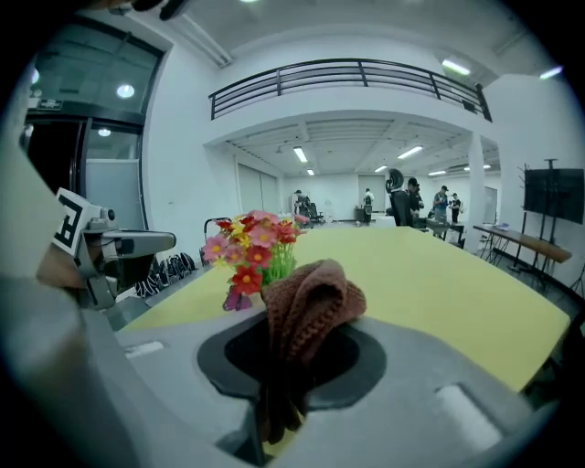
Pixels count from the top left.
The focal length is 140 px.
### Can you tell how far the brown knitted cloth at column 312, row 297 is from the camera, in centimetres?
7.8

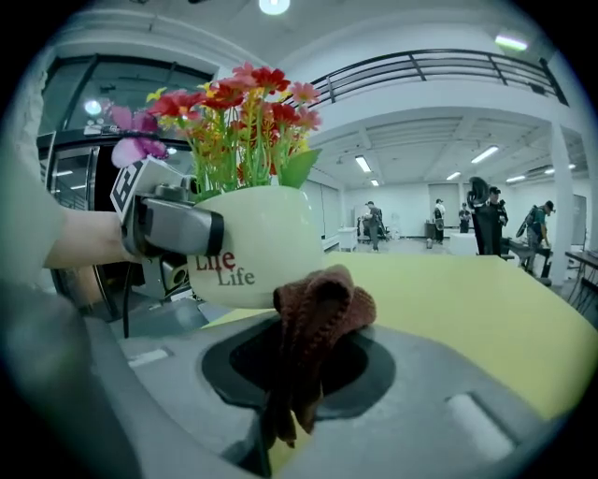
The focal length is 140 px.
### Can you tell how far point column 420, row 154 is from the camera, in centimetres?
273.0

